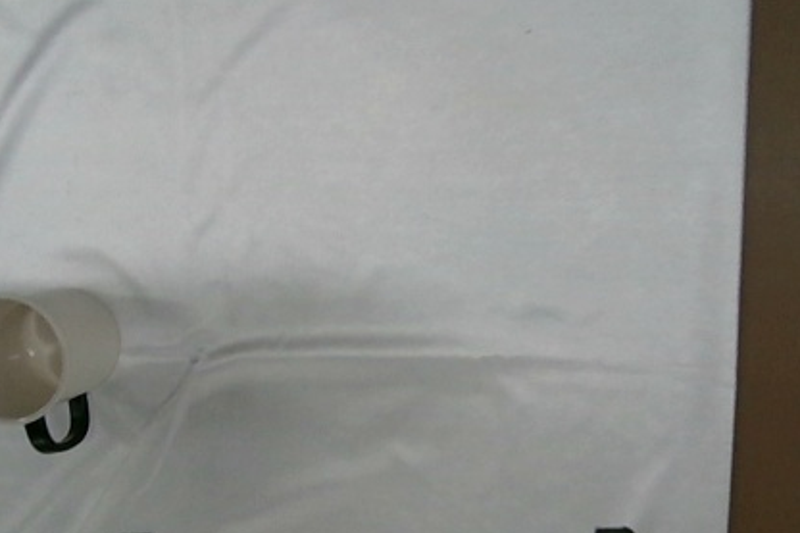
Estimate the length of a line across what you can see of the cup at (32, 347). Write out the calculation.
Actual span ≈ 10.2 cm
Edges: (1, 420), (56, 291)
Span in pixels = √((56 − 1)² + (420 − 291)²) = 140 px
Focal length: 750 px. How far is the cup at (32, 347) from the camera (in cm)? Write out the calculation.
Depth = focal length × actual span ÷ span in pixels = 750 × 10.2 ÷ 140 = 54.6 cm
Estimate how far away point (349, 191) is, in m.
0.584
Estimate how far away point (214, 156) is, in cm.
59.4
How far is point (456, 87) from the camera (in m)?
0.568
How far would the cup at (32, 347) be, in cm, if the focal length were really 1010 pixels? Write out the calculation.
Depth = focal length × actual span ÷ span in pixels = 1010 × 10.2 ÷ 140 = 73.6 cm
